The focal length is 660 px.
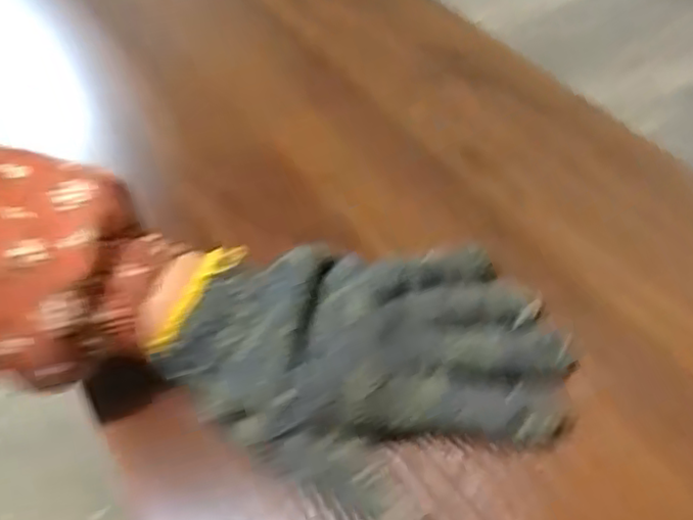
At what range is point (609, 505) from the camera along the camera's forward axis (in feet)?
0.85

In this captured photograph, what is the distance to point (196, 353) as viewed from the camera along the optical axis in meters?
0.28

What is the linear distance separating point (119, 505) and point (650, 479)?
1203mm

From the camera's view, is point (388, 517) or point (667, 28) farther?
point (667, 28)

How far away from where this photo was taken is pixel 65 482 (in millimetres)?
1331

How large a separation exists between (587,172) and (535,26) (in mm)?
450

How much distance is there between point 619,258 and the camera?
13.33 inches

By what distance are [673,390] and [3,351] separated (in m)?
0.28

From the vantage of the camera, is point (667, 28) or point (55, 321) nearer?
point (55, 321)

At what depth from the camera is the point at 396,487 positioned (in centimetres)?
25.6

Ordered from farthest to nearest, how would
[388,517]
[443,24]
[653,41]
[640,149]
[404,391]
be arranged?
[653,41]
[443,24]
[640,149]
[404,391]
[388,517]

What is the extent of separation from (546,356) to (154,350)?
0.545 ft

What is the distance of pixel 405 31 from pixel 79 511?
115.4cm

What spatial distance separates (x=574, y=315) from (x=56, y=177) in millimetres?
242

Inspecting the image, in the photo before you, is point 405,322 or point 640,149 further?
point 640,149

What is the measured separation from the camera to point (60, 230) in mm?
272

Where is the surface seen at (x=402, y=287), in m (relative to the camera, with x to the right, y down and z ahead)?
(0.027, 0.013, 0.309)

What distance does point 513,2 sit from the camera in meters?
0.79

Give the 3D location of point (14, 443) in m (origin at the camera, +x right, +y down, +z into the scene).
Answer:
(-0.631, 0.352, 1.377)

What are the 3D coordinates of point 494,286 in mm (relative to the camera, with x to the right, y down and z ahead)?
(72, 13, 313)

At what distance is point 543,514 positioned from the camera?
0.26 meters

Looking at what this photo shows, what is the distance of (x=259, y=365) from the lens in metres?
0.27

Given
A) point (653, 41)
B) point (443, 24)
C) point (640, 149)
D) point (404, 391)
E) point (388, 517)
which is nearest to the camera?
point (388, 517)
